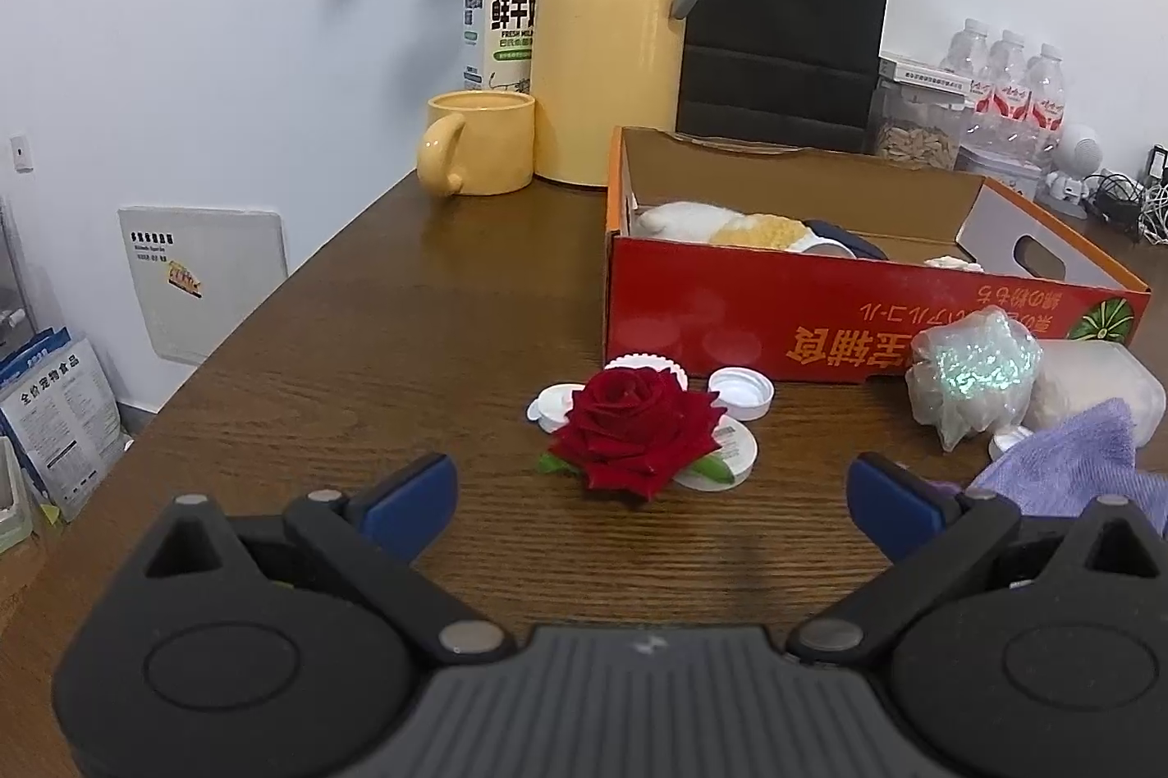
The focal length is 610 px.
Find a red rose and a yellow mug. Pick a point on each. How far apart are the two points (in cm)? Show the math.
Red rose: at (636, 428), depth ≈ 21.0 cm
Yellow mug: at (481, 153), depth ≈ 48.4 cm
Offset in the image plane ≈ 21.8 cm
Depth offset = 48.4 - 21.0 = 27.4 cm
Total distance = sqrt(offset in the image plane^2 + depth offset^2) = sqrt(21.8^2 + 27.4^2) = 35.0 cm
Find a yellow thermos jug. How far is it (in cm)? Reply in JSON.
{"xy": [611, 30], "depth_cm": 47.8}
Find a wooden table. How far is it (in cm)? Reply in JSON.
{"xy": [460, 318], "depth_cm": 32.7}
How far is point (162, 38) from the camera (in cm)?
68.9
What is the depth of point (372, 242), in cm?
40.3
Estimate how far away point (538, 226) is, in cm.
45.3
